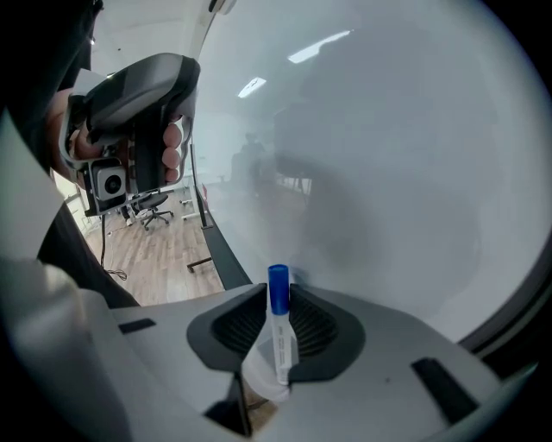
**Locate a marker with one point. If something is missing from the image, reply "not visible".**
(279, 293)

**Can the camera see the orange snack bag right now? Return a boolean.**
false

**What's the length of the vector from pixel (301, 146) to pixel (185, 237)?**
209.6 cm

